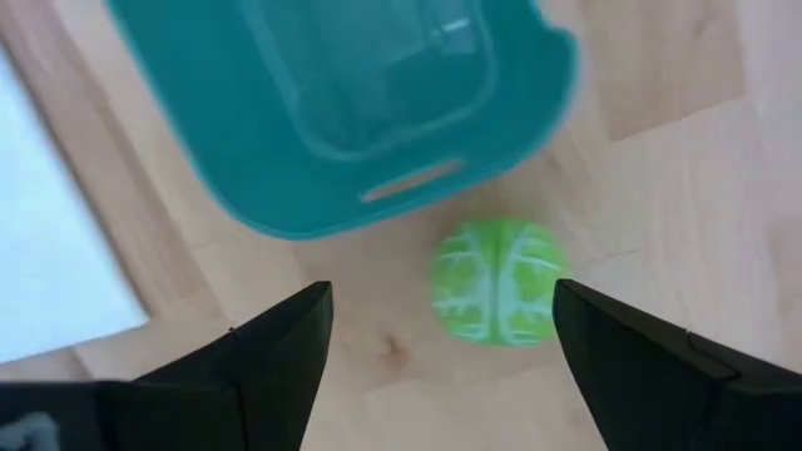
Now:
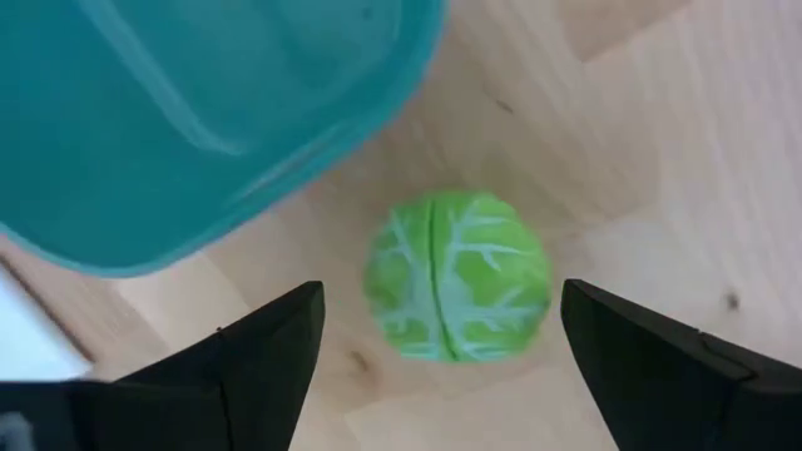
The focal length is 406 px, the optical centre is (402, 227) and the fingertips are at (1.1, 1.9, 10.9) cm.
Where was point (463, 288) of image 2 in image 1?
[514, 287]
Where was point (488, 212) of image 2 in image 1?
[537, 236]
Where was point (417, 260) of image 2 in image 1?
[484, 262]
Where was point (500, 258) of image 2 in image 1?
[542, 270]
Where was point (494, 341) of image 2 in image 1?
[529, 332]
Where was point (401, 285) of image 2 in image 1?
[468, 279]
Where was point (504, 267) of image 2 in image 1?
[543, 276]
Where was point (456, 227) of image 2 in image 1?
[516, 242]
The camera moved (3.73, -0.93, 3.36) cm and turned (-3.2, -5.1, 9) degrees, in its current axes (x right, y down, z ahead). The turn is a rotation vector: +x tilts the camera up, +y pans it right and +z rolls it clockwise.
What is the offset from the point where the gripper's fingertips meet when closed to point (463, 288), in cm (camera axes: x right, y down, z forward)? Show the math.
In image 1: (514, 287)
Lens distortion: small
Corrected for the turn = (514, 287) rotated by (3.2, 5.1, -9) degrees = (560, 244)
Parallax in x = 560 - 463 = 97 px
Pixels from centre = 560 - 402 = 158 px
Depth = (focal length * move right - pixels from centre * move ahead) / parallax = (406 * 3.73 - 158 * 3.36) / 97 = (1514.38 - 530.88) / 97 = 983.5 / 97 = 10.1 cm
Right of the camera = (x - centre x) * depth / focal length = (463 - 402) * 10.1 / 406 = 1.5 cm
Down from the camera = (y - centre y) * depth / focal length = (288 - 227) * 10.1 / 406 = 1.5 cm
Offset = (right, down, depth) - fingertips = (1.5, 1.5, 10.1) - (1.1, 1.9, 10.9) = (0.4, -0.4, -0.8) cm
Between the fingers? yes
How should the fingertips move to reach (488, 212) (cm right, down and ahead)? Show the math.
In image 1: (537, 236)
Lens distortion: small
Corrected for the turn = (537, 236) rotated by (3.2, 5.1, -9) degrees = (577, 188)
Parallax in x = 577 - 488 = 89 px
Pixels from centre = 577 - 402 = 175 px
Depth = (focal length * move right - pixels from centre * move ahead) / parallax = (406 * 3.73 - 175 * 3.36) / 89 = (1514.38 - 588) / 89 = 926.38 / 89 = 10.4 cm
Right of the camera = (x - centre x) * depth / focal length = (488 - 402) * 10.4 / 406 = 2.2 cm
Down from the camera = (y - centre y) * depth / focal length = (212 - 227) * 10.4 / 406 = -0.4 cm
Offset = (right, down, depth) - fingertips = (2.2, -0.4, 10.4) - (1.1, 1.9, 10.9) = (1.1, -2.3, -0.5) cm
Between the fingers? no
